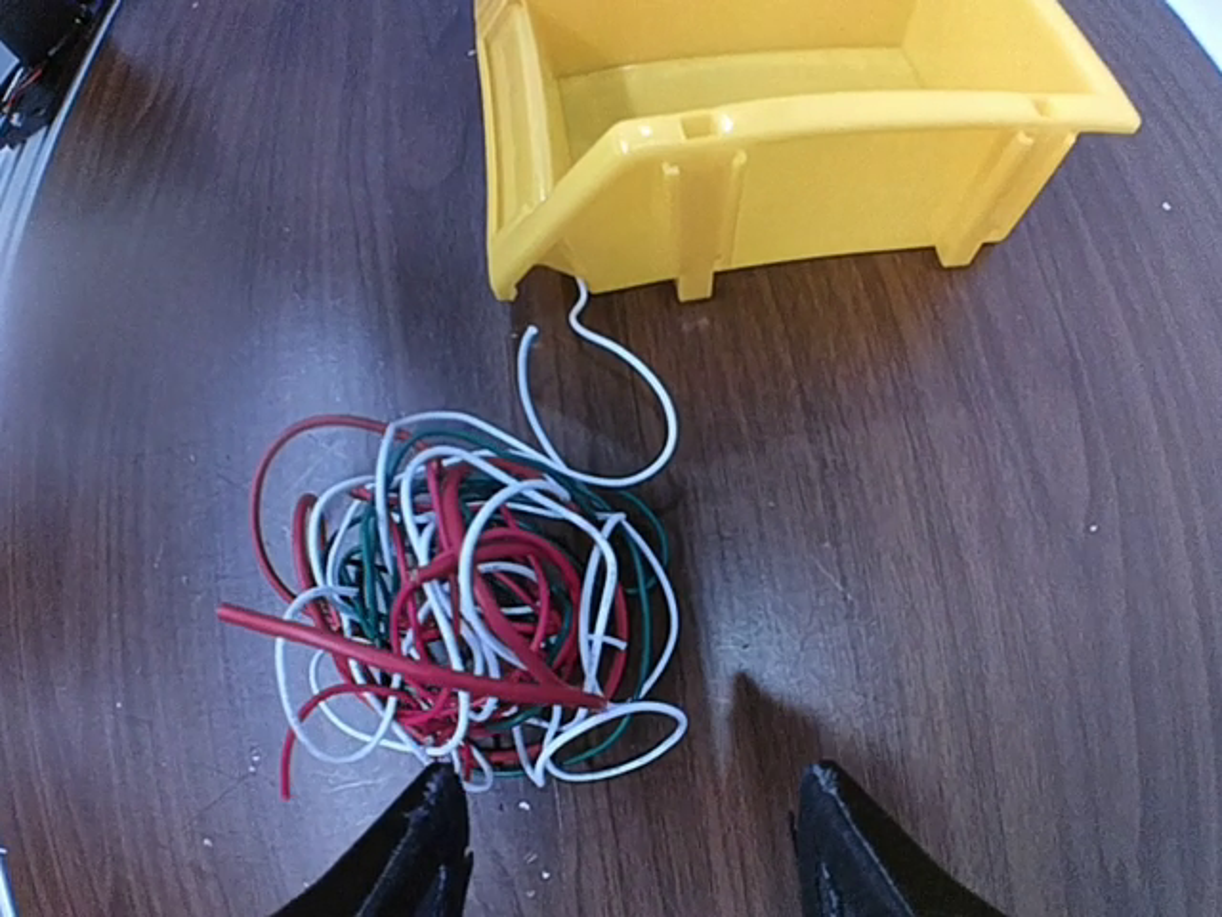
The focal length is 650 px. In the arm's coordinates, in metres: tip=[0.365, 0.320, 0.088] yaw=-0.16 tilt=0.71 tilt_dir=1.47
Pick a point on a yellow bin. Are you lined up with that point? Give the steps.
Yellow bin: at (684, 142)
Where the gripper would land if lowered vertically: (645, 736)
Offset right in the picture ≈ 0.014 m
Offset up in the picture ≈ 0.120 m
Picture right, in the arm's axes = (cos(yaw), sin(yaw)) = (cos(-0.16), sin(-0.16)) = (0.987, -0.159)
Picture up, in the arm's axes = (-sin(yaw), cos(yaw)) = (0.159, 0.987)
Move = offset right × picture right + offset up × picture up = 0.014 × (0.987, -0.159) + 0.120 × (0.159, 0.987) = (0.033, 0.116) m
Target = tip + move = (0.365, 0.320) + (0.033, 0.116) = (0.398, 0.436) m
Distance to move = √(0.033² + 0.116²) = 0.121 m
Lined up (within 0.02 m)? 0.121 ≥ 0.02, so no
